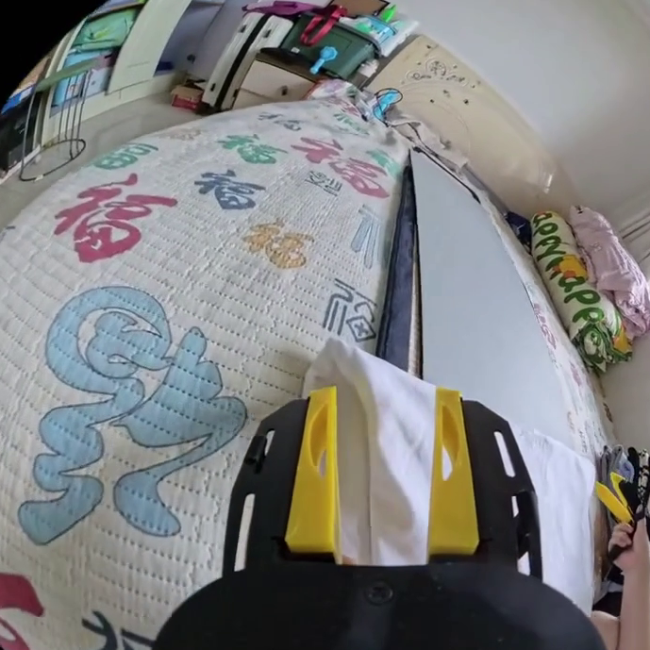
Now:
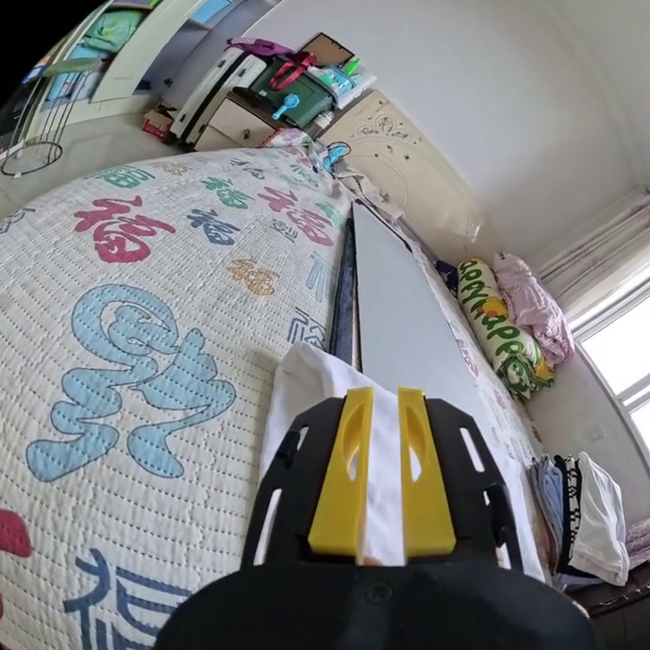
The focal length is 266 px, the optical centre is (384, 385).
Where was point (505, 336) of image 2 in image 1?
[584, 300]
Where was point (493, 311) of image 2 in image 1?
[571, 271]
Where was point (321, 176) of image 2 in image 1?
[371, 125]
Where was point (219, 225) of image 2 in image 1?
[236, 187]
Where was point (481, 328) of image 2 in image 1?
[558, 290]
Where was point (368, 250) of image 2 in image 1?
[430, 201]
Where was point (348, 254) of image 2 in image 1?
[407, 206]
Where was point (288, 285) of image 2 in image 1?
[325, 251]
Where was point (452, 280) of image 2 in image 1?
[525, 234]
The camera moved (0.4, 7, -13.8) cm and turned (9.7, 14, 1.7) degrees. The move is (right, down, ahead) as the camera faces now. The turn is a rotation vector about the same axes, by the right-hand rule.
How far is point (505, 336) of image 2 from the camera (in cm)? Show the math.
Match in image 1: (584, 300)
Lens distortion: too large to triangulate
Depth by eye ≈ 237.5 cm
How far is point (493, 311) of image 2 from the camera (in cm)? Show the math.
Match in image 1: (571, 271)
Lens distortion: too large to triangulate
Depth by eye ≈ 258.6 cm
